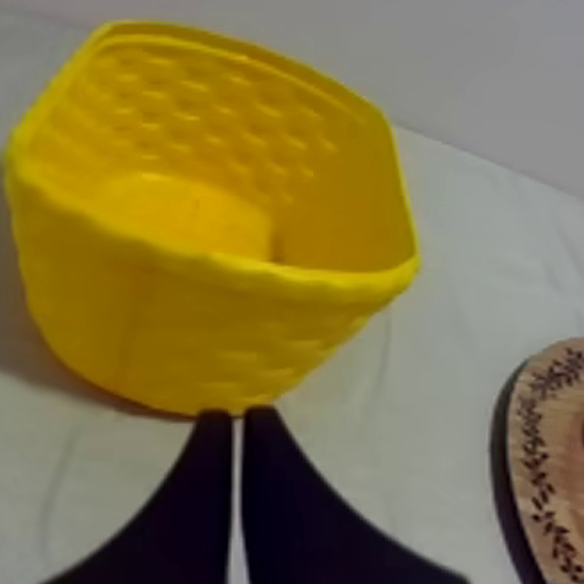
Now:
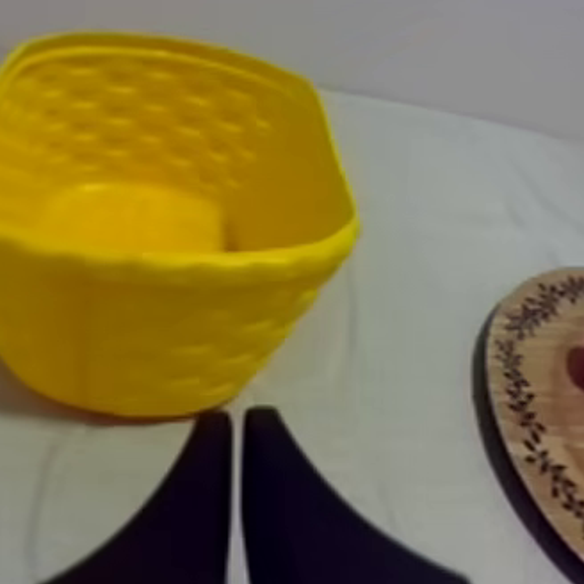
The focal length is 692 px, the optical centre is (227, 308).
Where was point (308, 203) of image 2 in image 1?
[368, 232]
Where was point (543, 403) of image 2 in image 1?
[556, 465]
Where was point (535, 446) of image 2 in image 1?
[542, 505]
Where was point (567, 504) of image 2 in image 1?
[564, 567]
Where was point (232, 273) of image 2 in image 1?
[295, 287]
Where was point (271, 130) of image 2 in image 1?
[338, 153]
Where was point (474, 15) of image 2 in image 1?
[543, 74]
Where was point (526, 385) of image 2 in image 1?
[542, 445]
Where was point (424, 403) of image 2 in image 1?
[442, 445]
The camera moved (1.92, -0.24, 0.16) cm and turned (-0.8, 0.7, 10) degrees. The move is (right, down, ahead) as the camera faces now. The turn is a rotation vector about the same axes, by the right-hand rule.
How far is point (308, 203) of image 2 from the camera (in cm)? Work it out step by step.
Same point in image 1: (368, 232)
Lens distortion: small
Without the rotation = (368, 232) rotated by (0.8, -0.7, -10) degrees = (343, 200)
Disparity in x = 343 - 308 = 35 px
Pixels from centre = 343 - 227 = 116 px
Depth = (focal length × move right - pixels from centre × move ahead) / disparity = (692 × 1.92 - 116 × 0.16) / 35 = (1328.64 - 18.56) / 35 = 1310.08 / 35 = 37.4 cm
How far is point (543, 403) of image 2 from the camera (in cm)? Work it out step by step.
Same point in image 1: (556, 465)
Lens distortion: too large to triangulate
Estimated depth ≈ 39.4 cm
